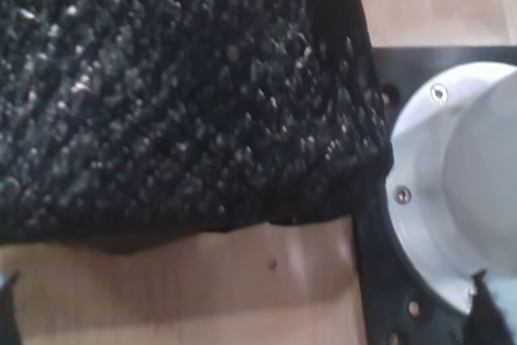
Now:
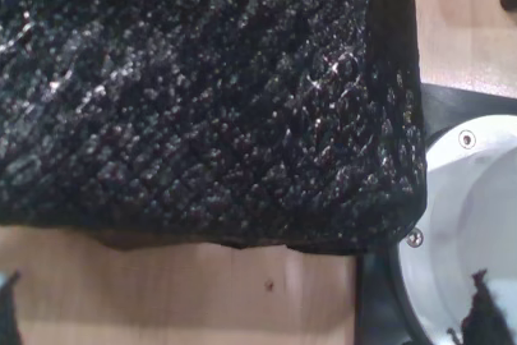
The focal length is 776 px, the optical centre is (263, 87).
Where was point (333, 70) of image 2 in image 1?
[282, 50]
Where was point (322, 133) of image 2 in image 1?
[280, 111]
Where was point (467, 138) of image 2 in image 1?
[439, 92]
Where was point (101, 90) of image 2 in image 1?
[63, 106]
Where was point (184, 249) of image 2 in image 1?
[184, 243]
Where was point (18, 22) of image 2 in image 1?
out of view
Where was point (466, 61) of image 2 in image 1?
[429, 19]
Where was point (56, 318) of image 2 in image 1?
[74, 328]
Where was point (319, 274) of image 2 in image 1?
[319, 245]
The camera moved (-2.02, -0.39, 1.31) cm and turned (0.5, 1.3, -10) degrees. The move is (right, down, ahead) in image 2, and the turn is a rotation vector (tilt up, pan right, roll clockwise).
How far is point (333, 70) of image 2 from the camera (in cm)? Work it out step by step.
In image 1: (282, 50)
Lens distortion: small
With the camera's turn undone = (282, 50) rotated by (-0.5, -1.3, 10) degrees = (270, 59)
Shift in x = 270 − 333 = -63 px
Pixels from centre = 270 − 263 = 7 px
Depth = (focal length × move right − pixels from centre × move ahead) ÷ shift = (776 × (-2.02) − 7 × 1.31) ÷ (-63) = (-1567.52 − 9.17) ÷ (-63) = -1576.69 ÷ (-63) = 25.0 cm
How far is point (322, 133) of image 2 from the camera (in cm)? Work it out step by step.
In image 1: (280, 111)
Lens distortion: small
With the camera's turn undone = (280, 111) rotated by (-0.5, -1.3, 10) degrees = (257, 119)
Shift in x = 257 − 322 = -65 px
Pixels from centre = 257 − 263 = -6 px
Depth = (focal length × move right − pixels from centre × move ahead) ÷ shift = (776 × (-2.02) − (-6) × 1.31) ÷ (-65) = (-1567.52 − (-7.86)) ÷ (-65) = -1559.66 ÷ (-65) = 24.0 cm
